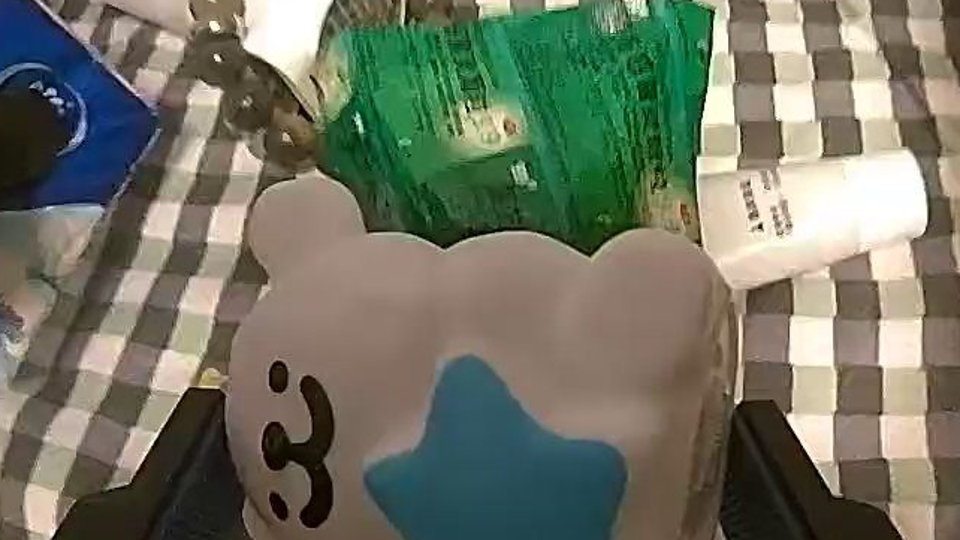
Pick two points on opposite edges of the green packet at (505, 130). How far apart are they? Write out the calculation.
Real size ≈ 7.9 cm
Endpoints: (322, 140), (700, 120)
Size in pixels = √((700 - 322)² + (140 - 120)²) = 379 px
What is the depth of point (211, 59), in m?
0.20
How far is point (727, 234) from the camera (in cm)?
17.7
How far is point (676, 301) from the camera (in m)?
0.09
